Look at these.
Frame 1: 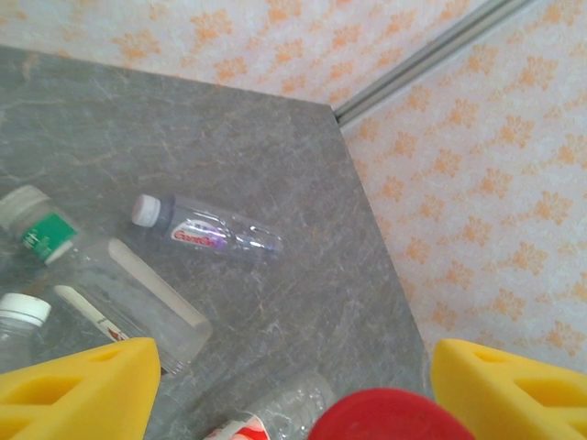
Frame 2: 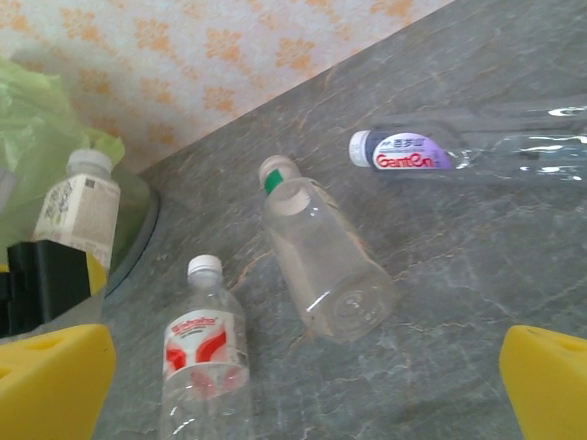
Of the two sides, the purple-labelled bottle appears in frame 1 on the left.
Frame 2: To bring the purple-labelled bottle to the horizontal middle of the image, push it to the left.
